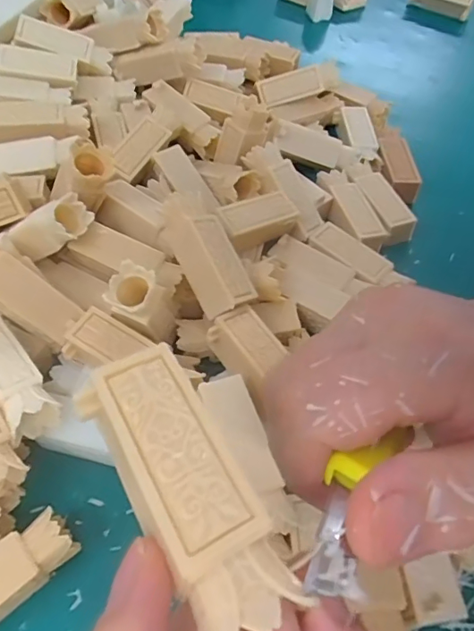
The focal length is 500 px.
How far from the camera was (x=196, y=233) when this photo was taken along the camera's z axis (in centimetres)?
23.3

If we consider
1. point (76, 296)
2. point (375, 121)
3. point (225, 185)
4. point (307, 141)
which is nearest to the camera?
point (76, 296)

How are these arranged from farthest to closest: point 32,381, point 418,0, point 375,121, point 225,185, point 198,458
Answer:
point 418,0, point 375,121, point 225,185, point 32,381, point 198,458

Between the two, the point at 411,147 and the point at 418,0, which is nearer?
the point at 411,147

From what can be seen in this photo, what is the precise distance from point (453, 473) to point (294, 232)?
0.197 meters

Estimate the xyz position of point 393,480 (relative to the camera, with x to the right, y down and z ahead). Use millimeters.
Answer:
(33, 35, 110)

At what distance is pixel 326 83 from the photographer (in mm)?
355

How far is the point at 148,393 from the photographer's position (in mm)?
112

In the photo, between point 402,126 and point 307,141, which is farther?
point 402,126

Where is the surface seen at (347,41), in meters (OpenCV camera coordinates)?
(0.103, -0.255, 0.449)

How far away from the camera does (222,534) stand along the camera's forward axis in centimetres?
9.7

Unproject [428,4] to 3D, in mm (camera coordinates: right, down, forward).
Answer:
(192, -310, 479)

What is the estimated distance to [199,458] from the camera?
0.105m

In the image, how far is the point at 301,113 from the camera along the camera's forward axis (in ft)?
1.170

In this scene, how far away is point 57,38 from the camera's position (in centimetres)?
31.3

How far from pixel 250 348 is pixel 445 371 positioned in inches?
4.31

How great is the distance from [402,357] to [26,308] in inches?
6.63

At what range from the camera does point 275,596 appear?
0.304 feet

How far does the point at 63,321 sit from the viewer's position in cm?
23.1

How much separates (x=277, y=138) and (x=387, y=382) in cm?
23.3

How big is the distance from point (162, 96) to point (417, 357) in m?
0.271

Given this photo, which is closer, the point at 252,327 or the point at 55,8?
the point at 252,327

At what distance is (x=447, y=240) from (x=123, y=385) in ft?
0.876
